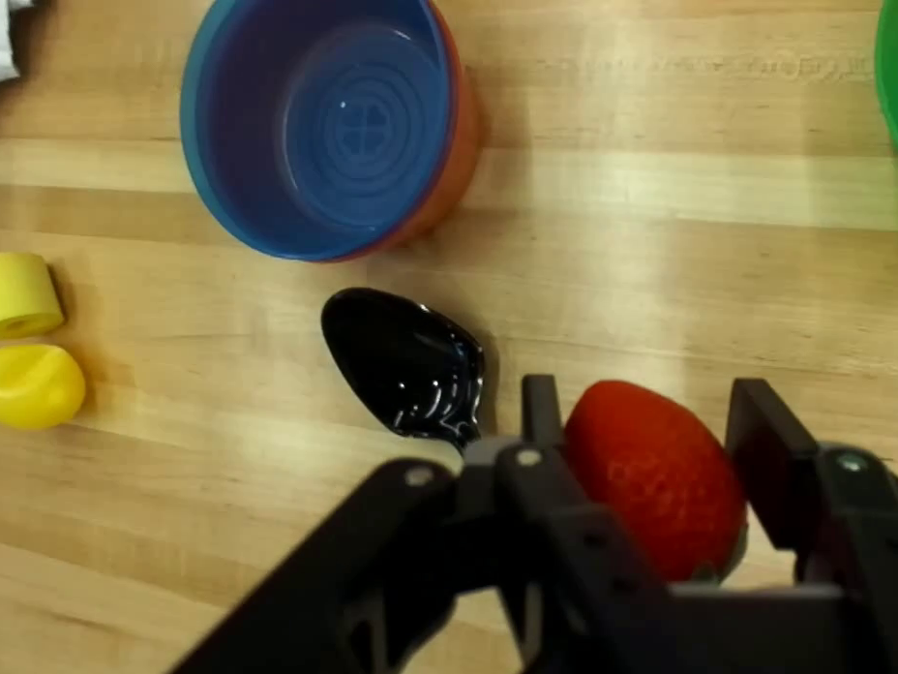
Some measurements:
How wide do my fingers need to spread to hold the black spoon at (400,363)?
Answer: 6.7 cm
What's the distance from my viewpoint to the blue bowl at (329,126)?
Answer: 31.4 cm
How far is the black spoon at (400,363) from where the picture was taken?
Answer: 29.9 cm
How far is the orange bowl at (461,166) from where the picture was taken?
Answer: 28.6 cm
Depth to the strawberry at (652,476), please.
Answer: 14.3 cm
